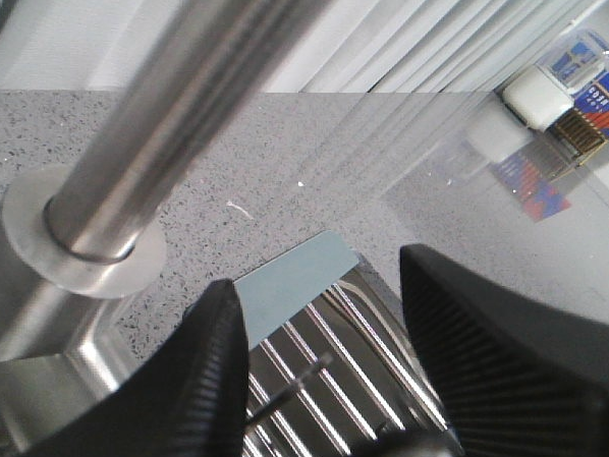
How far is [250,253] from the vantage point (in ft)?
1.048

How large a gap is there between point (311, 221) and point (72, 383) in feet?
0.901

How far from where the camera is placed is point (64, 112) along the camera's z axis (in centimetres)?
27.1

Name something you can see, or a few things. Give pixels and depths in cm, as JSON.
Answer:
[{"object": "small bottle", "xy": [558, 74], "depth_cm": 146.7}, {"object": "faucet pipe", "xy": [176, 116], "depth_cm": 10.6}]

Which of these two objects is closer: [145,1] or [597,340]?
[597,340]

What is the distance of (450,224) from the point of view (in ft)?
1.965

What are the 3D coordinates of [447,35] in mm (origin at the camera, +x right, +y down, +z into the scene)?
(205, -277, 712)

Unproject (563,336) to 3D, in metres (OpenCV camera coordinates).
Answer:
(0.038, 0.016, 0.077)

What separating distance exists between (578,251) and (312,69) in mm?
644

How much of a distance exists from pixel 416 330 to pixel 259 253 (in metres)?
0.216

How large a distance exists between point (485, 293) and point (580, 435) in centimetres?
3.3

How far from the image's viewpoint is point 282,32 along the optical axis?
96 millimetres

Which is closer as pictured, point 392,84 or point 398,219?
point 398,219

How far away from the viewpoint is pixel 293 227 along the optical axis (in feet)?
1.228

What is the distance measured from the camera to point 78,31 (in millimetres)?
241

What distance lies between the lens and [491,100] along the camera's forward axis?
1.427m

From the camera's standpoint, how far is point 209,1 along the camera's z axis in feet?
0.314

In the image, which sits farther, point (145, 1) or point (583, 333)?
point (145, 1)
